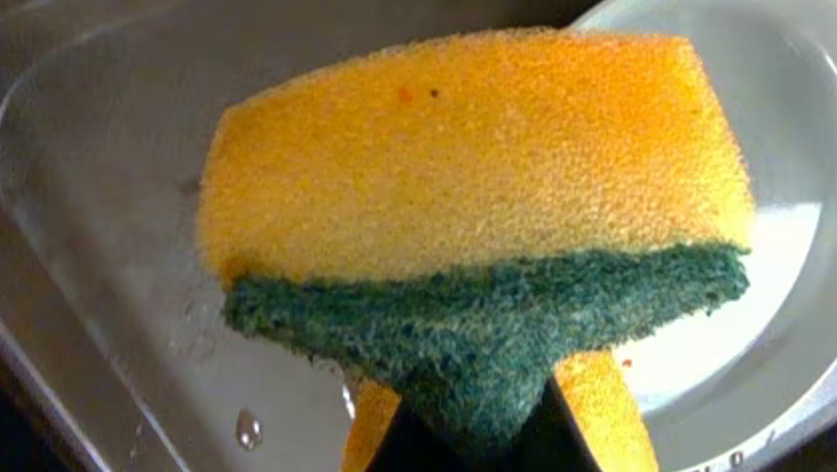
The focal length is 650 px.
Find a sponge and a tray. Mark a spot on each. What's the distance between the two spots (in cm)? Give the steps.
Sponge: pixel (478, 169), depth ≈ 7.1 cm
Tray: pixel (67, 179), depth ≈ 16.8 cm
Gap in the image plane ≈ 10.9 cm
Depth gap = 16.8 − 7.1 = 9.7 cm
Total distance = √(gap in the image plane² + depth gap²) = √(10.9² + 9.7²) = 14.6 cm
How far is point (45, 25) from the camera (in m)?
0.153
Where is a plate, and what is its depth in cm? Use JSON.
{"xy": [799, 159], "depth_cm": 25.0}
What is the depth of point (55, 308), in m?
0.172
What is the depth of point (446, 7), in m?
0.191
